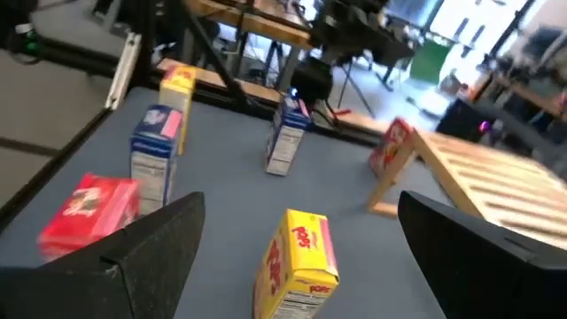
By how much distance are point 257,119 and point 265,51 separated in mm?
2628

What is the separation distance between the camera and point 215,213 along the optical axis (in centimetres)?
40.1

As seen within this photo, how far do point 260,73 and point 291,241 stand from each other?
2.589 m

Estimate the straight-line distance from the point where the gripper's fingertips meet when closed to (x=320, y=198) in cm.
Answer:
39.9

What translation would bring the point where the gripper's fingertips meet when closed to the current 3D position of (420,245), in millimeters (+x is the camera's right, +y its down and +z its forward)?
(35, 10, -15)

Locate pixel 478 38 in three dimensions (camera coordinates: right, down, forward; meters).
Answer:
(2.750, -1.647, 3.981)

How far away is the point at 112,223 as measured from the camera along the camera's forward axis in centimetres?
20.5

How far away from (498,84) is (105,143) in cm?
418.8

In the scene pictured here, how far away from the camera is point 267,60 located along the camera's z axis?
9.327 feet

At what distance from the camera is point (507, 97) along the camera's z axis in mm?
3285

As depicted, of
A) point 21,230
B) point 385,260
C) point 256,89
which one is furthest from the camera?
point 256,89

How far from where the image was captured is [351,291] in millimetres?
370

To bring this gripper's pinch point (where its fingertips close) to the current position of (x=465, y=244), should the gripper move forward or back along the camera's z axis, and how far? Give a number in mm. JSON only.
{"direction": "back", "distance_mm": 35}

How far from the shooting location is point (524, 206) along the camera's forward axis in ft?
1.115

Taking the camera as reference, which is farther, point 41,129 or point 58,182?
point 41,129

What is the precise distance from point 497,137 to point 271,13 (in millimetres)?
2990

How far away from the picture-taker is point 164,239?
76 mm

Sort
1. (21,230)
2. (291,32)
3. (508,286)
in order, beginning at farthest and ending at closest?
(291,32)
(21,230)
(508,286)

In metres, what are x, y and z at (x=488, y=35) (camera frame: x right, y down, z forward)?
(2.855, -1.679, 3.938)

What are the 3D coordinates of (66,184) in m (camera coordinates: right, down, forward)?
(-0.270, 0.035, 0.360)

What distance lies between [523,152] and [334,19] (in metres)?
3.455

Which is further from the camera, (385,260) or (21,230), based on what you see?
(385,260)

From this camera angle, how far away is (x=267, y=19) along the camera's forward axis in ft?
5.002

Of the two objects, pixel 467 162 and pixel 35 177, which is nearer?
pixel 35 177

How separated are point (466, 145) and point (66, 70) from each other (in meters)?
0.737

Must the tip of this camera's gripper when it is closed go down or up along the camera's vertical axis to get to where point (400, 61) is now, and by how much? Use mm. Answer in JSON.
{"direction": "up", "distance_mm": 171}

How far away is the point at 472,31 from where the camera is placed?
155.65 inches
